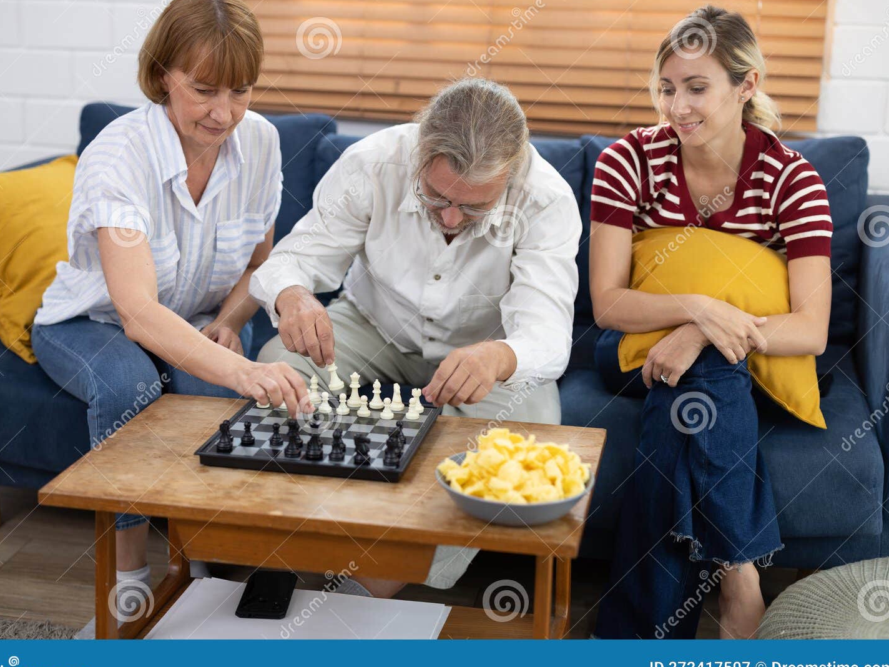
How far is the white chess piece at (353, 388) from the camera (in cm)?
172.1
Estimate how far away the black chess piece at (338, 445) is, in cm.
148.1
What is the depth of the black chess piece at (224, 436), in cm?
149.2
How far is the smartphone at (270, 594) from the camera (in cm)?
164.2
